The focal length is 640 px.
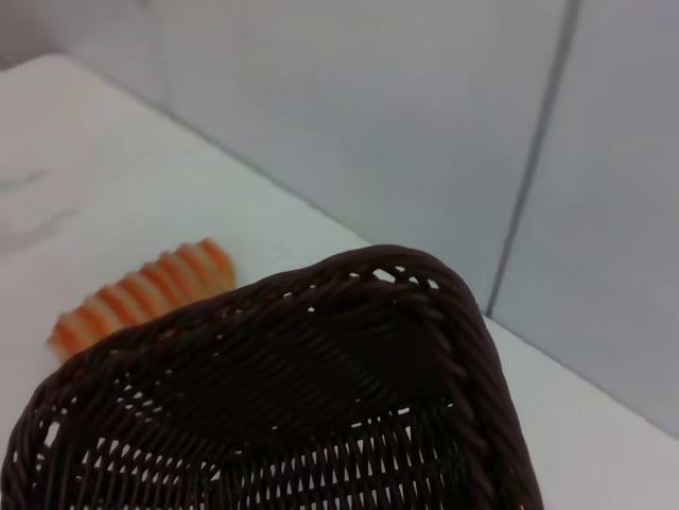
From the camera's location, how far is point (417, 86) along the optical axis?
17.11 inches

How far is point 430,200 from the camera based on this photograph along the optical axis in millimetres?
488

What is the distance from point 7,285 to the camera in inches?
20.52

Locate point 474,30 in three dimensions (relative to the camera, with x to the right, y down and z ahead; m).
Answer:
(0.075, -0.133, 0.380)

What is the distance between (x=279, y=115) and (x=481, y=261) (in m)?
0.217

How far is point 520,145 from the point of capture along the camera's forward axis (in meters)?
0.403

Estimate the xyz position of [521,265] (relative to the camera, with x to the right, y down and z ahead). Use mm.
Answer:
(125, 6, 461)

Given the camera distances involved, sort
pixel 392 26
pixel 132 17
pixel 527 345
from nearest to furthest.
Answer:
pixel 392 26 → pixel 527 345 → pixel 132 17

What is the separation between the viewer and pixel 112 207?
59.2 cm

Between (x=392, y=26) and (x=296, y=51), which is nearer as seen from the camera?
(x=392, y=26)

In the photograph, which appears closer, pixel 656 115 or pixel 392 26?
pixel 656 115

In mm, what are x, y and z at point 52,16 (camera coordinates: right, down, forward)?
(-346, -282, 762)

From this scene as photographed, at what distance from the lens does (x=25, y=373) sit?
1.523ft

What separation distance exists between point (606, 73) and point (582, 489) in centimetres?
25.9

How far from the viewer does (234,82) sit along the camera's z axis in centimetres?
58.0

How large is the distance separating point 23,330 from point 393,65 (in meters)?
0.336

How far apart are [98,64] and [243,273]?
1.223 ft

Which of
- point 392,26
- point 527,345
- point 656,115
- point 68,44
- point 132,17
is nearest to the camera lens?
point 656,115

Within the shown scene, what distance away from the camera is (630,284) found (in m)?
0.406

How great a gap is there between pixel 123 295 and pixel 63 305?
75 mm

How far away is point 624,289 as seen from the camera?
41.1 cm

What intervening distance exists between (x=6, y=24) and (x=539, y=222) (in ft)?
2.575

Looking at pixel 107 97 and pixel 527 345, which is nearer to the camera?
pixel 527 345
